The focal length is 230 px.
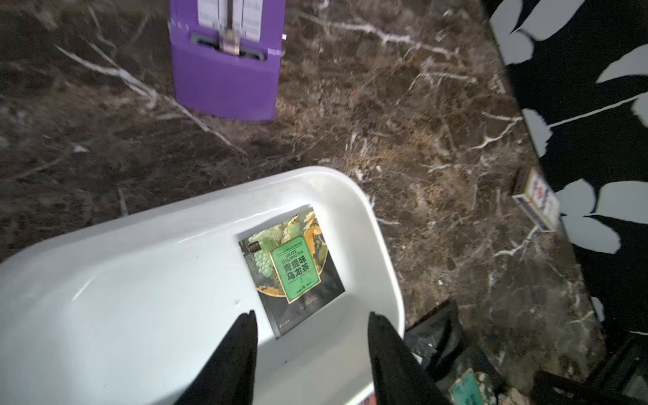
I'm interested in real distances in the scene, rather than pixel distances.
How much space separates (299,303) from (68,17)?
1.026 feet

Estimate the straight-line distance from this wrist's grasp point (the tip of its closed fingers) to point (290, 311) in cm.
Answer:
12.9

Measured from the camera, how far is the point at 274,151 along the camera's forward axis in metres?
0.24

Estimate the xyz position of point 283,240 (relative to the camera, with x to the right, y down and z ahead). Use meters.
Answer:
(-0.034, 0.039, 0.218)

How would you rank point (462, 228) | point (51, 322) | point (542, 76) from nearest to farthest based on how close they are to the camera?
point (51, 322) → point (462, 228) → point (542, 76)

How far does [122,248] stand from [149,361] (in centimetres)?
8.2

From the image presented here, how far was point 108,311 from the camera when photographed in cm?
16.5

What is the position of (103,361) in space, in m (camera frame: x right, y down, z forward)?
(-0.151, 0.109, 0.160)

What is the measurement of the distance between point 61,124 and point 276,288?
0.707 feet

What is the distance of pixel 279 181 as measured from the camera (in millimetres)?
170

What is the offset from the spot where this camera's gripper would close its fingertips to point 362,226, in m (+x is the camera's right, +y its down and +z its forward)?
(0.039, -0.026, 0.106)

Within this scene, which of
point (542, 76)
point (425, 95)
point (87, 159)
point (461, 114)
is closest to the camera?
point (87, 159)

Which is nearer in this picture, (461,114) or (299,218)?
(299,218)

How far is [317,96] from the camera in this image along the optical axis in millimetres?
275

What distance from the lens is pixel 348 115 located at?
286mm

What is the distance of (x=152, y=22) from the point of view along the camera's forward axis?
0.724 feet

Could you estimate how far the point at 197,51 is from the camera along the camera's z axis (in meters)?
0.17

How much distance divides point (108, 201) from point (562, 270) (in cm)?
63.3

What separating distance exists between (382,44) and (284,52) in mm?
157

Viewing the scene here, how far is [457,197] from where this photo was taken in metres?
0.33

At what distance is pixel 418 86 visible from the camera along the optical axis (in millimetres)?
343

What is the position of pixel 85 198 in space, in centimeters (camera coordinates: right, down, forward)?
(-18.3, 0.1, 17.8)

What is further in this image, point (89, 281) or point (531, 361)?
point (531, 361)

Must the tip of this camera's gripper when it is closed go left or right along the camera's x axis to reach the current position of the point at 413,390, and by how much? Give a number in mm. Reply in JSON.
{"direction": "right", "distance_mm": 25}

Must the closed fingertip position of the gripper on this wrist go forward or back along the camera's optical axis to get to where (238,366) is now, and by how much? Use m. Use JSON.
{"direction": "back", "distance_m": 0.018}

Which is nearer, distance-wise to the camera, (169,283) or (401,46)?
(169,283)

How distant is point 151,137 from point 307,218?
15.7cm
